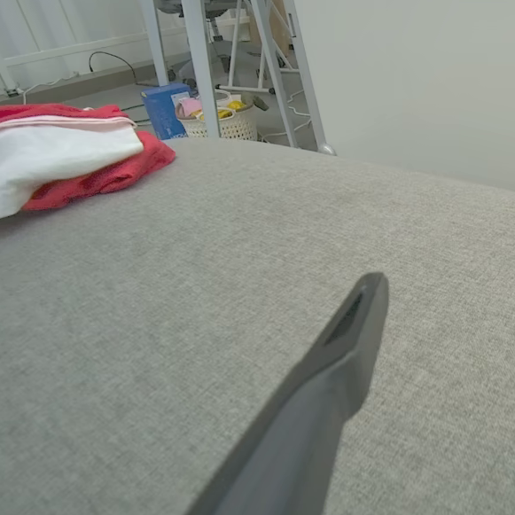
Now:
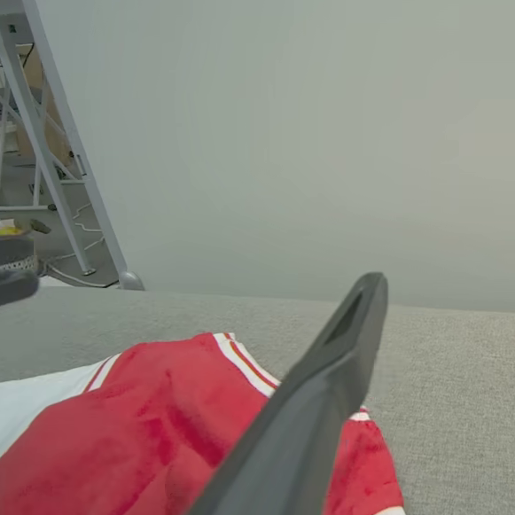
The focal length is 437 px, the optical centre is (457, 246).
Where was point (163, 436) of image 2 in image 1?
hidden
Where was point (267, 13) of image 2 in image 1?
out of view
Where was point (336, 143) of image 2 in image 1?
out of view
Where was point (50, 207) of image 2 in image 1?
[270, 91]
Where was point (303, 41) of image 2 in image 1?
out of view
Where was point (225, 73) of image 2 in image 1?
out of view
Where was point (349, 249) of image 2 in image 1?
out of view
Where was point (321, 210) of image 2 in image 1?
out of view
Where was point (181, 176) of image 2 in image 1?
[383, 40]
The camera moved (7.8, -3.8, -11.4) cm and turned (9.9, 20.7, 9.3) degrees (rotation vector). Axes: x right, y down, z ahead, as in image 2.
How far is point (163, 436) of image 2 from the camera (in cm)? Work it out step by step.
In image 1: hidden, so can't triangulate
Estimated depth: about 23.3 cm
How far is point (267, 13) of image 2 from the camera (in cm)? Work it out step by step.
In image 1: out of view, so can't triangulate
Estimated depth: about 53.8 cm
